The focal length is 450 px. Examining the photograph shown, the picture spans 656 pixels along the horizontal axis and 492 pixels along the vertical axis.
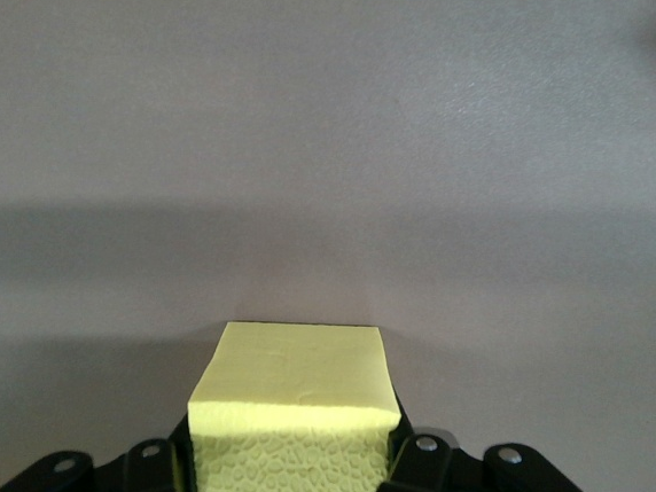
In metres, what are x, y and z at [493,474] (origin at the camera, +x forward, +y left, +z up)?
(0.103, -0.039, -0.053)

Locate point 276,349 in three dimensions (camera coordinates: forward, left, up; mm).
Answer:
(155, 18, -36)

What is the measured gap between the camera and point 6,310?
7.07 inches

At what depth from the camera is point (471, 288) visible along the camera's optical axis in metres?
0.184

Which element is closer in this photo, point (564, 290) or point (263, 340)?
point (263, 340)

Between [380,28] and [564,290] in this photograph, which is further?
[564,290]

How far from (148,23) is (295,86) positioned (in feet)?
0.192

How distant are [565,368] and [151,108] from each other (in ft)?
0.662

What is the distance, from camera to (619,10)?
0.167m

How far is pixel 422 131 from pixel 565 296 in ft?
0.303

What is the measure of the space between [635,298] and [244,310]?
0.165 metres

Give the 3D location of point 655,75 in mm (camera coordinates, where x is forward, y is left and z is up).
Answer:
(171, -128, 67)

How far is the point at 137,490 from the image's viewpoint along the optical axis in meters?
0.093

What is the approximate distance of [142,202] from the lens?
0.173m

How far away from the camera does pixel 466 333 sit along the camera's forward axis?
187 mm

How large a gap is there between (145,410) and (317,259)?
0.322ft

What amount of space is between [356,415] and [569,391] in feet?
0.403

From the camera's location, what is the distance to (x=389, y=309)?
0.184 meters

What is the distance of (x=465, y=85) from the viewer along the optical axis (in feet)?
0.557

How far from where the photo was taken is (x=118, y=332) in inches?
7.18
